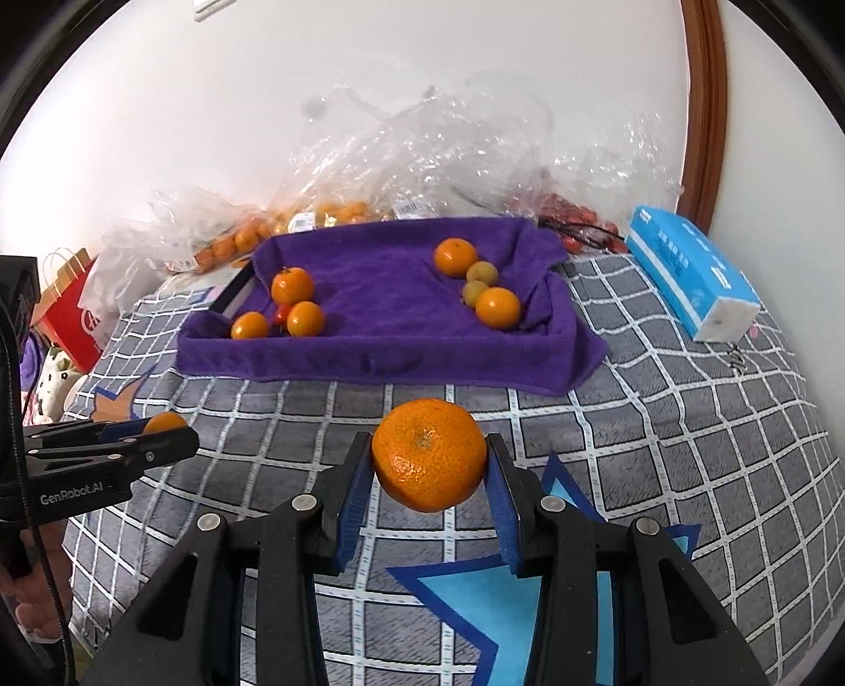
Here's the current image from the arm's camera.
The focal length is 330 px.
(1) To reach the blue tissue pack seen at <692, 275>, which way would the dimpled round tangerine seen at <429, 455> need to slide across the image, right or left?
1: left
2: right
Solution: 2
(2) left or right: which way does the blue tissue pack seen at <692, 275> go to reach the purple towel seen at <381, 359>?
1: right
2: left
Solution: 2
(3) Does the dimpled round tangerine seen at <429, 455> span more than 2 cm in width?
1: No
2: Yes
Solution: 2
